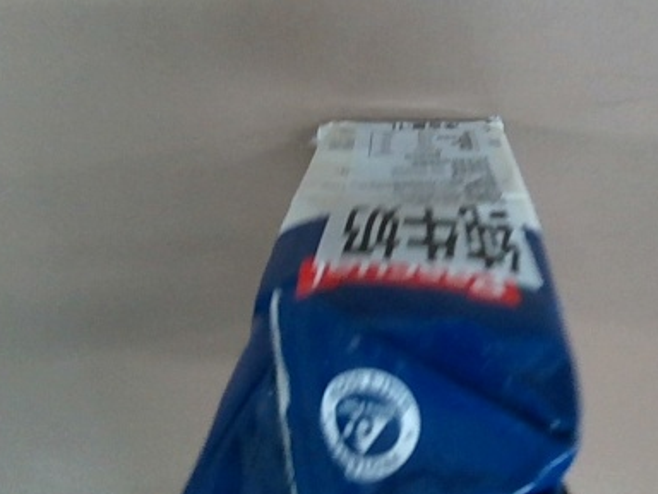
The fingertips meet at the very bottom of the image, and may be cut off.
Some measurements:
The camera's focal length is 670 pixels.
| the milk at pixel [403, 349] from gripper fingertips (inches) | 2.5 |
